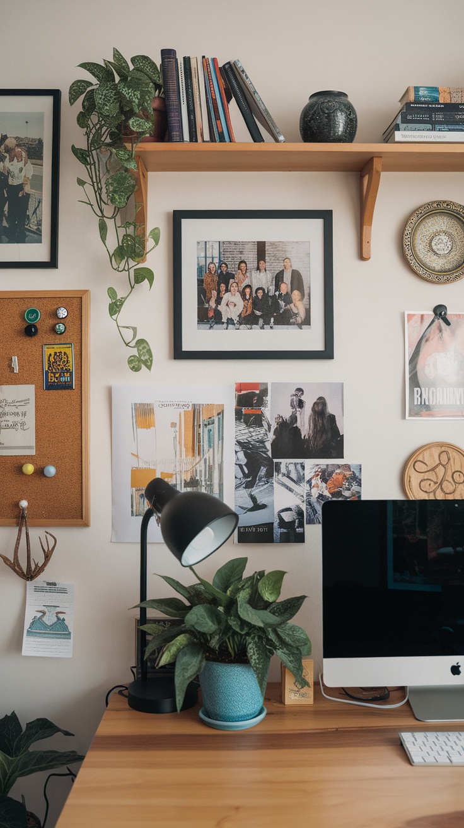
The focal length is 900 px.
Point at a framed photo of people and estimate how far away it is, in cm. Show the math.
Pixel: (253, 284)
Opposite edges: (174, 280), (333, 288)
Size in the image = √((333 − 174)² + (288 − 280)²) = 159 px
True size ≈ 39.4 cm
Depth = focal length × true size ÷ size in the image = 900 × 39.4 ÷ 159 = 223.0 cm
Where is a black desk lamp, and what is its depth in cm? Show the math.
Pixel: (190, 548)
Opposite edges: (151, 712), (191, 491)
Size in the image = √((191 − 151)² + (712 − 491)²) = 225 px
True size ≈ 45.5 cm
Depth = focal length × true size ÷ size in the image = 900 × 45.5 ÷ 225 = 182.0 cm
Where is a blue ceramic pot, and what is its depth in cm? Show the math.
Pixel: (230, 691)
Opposite edges: (203, 666), (256, 715)
Size in the image = √((256 − 203)² + (715 − 666)²) = 72 px
True size ≈ 15.4 cm
Depth = focal length × true size ÷ size in the image = 900 × 15.4 ÷ 72 = 192.5 cm
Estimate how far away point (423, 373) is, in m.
2.25
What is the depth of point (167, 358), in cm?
224.6
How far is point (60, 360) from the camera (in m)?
2.24
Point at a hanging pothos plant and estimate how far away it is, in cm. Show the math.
Pixel: (116, 173)
Opposite edges: (114, 49), (132, 369)
Size in the image = √((132 − 114)² + (369 − 49)²) = 321 px
True size ≈ 75.2 cm
Depth = focal length × true size ÷ size in the image = 900 × 75.2 ÷ 321 = 210.8 cm
